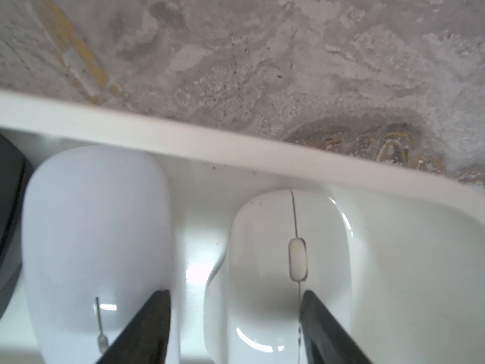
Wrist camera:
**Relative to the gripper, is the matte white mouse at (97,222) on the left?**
yes

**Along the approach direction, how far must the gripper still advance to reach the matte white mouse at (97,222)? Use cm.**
0.8 cm

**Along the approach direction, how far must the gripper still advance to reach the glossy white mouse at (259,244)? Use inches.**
0.4 in

